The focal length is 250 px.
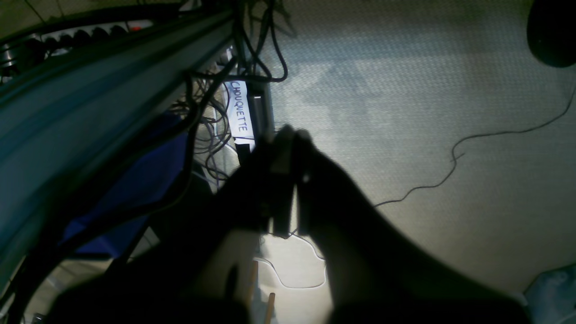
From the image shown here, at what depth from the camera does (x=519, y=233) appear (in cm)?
88.3

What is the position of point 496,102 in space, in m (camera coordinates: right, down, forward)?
(0.536, -0.155, 0.632)

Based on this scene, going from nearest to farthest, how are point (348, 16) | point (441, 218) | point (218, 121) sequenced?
point (348, 16), point (218, 121), point (441, 218)

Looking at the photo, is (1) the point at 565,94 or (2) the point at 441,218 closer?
(1) the point at 565,94

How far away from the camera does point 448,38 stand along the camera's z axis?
21.74 inches

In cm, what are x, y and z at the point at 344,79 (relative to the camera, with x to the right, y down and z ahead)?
(13.9, -20.6, 61.2)

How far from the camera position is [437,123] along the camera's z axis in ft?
2.204

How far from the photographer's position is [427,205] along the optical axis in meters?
0.840

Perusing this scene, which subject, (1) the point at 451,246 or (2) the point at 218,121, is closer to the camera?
(2) the point at 218,121

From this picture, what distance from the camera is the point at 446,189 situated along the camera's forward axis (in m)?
0.798

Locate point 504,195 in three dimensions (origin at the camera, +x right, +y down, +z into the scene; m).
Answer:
(0.712, 0.111, 0.807)

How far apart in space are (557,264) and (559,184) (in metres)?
0.444

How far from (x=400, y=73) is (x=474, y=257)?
808mm

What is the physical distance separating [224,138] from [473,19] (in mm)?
647

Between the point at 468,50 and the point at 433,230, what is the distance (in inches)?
24.31

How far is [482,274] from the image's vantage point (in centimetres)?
100.5

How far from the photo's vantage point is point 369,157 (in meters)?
0.743

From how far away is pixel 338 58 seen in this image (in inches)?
23.01

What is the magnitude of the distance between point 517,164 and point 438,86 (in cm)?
38.9

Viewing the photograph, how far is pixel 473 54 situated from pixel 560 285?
98.5 cm

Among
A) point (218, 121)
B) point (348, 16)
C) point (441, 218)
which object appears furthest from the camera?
point (441, 218)

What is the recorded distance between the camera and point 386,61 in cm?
58.5

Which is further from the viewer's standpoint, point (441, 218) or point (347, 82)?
point (441, 218)
